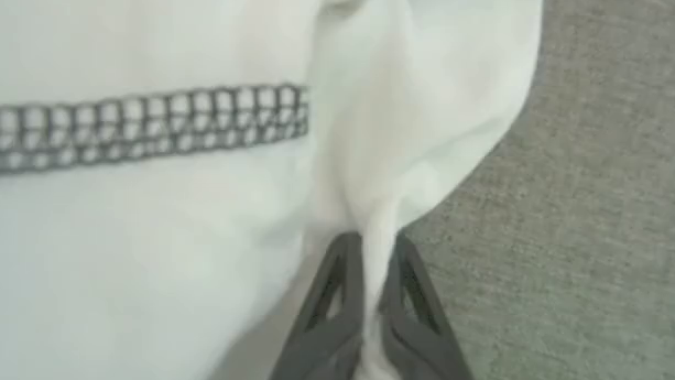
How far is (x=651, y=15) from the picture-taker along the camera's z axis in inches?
3.89

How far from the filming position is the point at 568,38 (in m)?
0.099

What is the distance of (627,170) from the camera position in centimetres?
9.4

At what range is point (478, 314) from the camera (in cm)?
9.4

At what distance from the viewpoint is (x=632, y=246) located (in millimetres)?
92

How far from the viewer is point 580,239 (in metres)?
0.093

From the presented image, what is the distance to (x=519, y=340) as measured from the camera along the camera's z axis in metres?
0.092

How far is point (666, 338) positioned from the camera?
90 millimetres

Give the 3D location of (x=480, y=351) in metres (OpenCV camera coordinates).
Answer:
(0.025, 0.028, 0.093)

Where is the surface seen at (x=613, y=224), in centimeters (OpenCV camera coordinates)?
(4.8, 0.6, 9.3)

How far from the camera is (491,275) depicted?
3.70 inches
